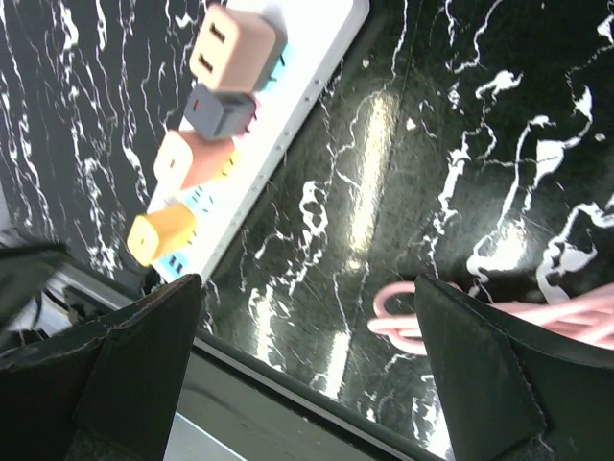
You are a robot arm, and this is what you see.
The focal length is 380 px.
Question: What's the z-distance of the dark grey plug at x=221, y=115 from the camera? [cm] Return JSON.
Answer: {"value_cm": 23.2}

Question: Would a 2 centimeters slot accommodate the pink outlet at x=188, y=160 widthwise? Return JSON.
Answer: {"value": false}

Question: Distance from the dark grey plug at x=221, y=115 to the pink outlet at x=188, y=160? [cm] Return JSON.
Answer: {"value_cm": 3.8}

